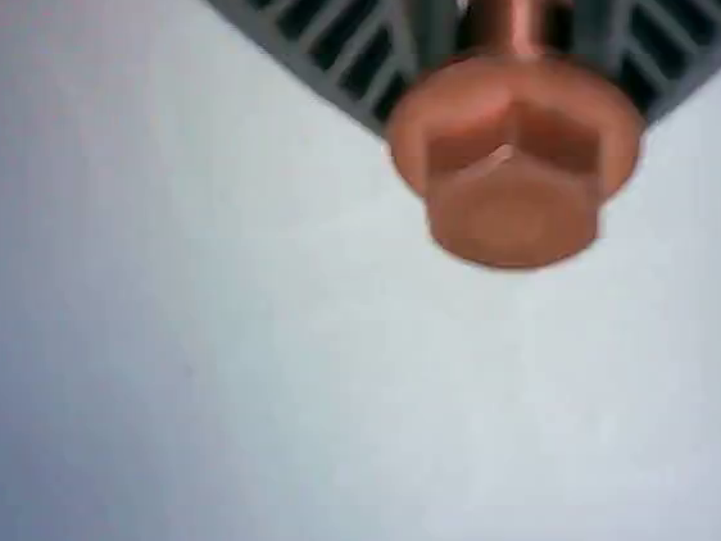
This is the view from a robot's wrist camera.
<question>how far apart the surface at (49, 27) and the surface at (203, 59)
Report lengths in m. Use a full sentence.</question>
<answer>In the real scene, the surface at (49, 27) and the surface at (203, 59) are separated by 0.072 meters, point to point.</answer>
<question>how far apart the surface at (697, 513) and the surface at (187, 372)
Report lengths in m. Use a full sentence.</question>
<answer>In the real scene, the surface at (697, 513) and the surface at (187, 372) are separated by 0.254 meters, point to point.</answer>
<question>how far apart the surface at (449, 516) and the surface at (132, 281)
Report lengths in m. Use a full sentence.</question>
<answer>In the real scene, the surface at (449, 516) and the surface at (132, 281) are separated by 0.188 meters, point to point.</answer>
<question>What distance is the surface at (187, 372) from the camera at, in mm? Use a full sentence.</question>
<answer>The camera sees the surface at (187, 372) at a depth of 277 millimeters.</answer>
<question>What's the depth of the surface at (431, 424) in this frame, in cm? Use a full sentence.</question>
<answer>From where the picture was taken, the surface at (431, 424) is about 27.8 centimeters away.</answer>
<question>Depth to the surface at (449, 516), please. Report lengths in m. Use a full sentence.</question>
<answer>Measured from the camera, the surface at (449, 516) is 0.282 meters away.</answer>
